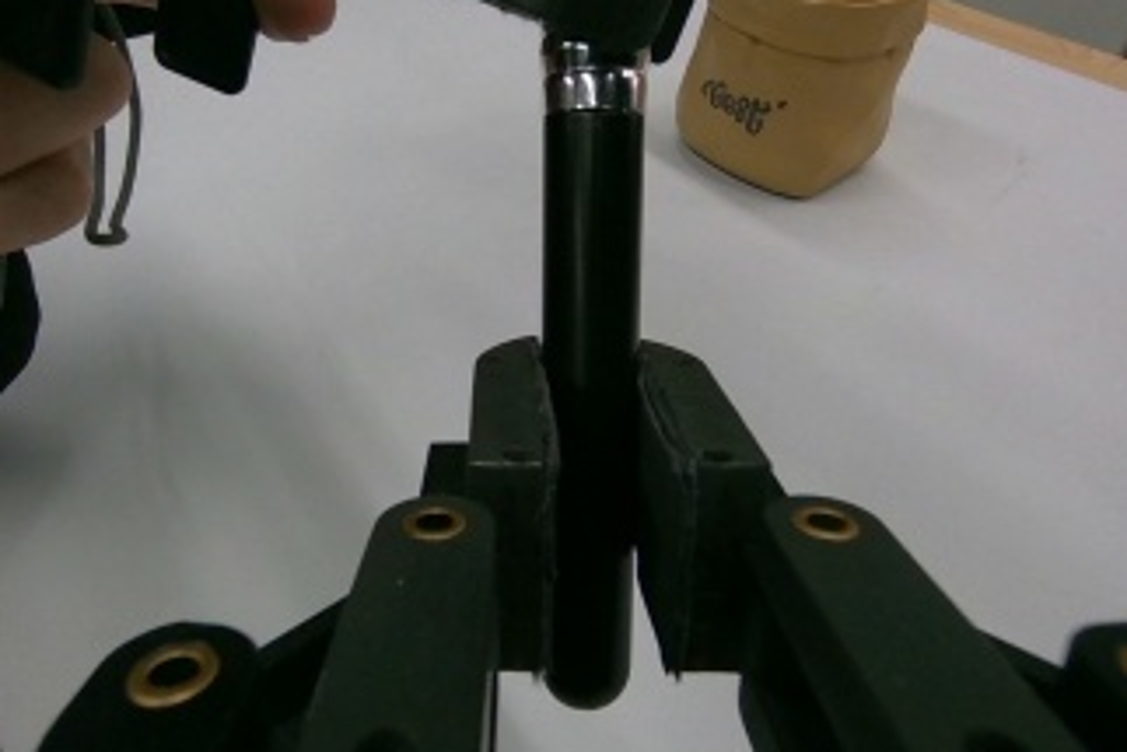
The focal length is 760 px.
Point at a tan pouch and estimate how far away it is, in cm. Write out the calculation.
Location: (810, 33)
Endpoints: (705, 25), (893, 91)
Apparent size = √((893 − 705)² + (91 − 25)²) = 199 px
Real size ≈ 7.4 cm
Distance from the camera = focal length × real size ÷ apparent size = 760 × 7.4 ÷ 199 = 28.3 cm
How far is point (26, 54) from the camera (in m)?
0.102
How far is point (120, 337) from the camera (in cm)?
25.3
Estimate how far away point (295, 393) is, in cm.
23.4
